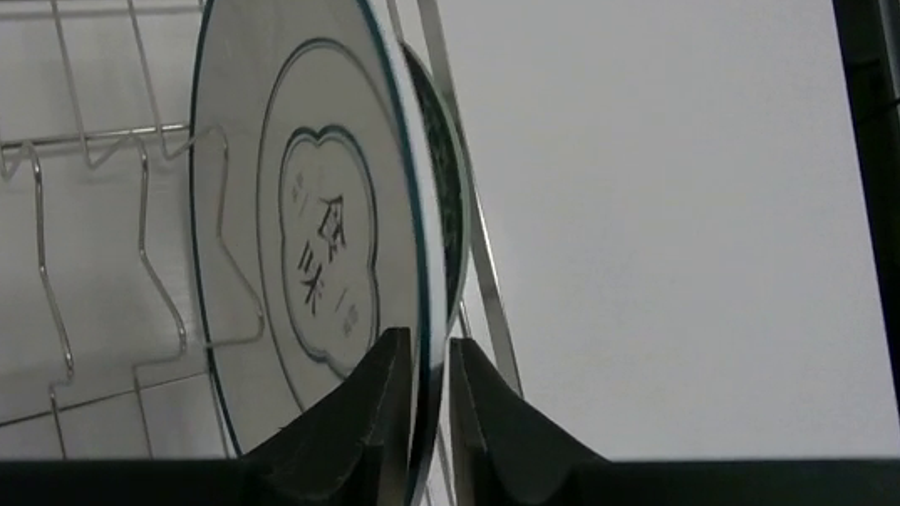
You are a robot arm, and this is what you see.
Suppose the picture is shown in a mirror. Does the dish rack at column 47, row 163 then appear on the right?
yes

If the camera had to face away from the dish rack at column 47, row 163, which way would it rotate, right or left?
right

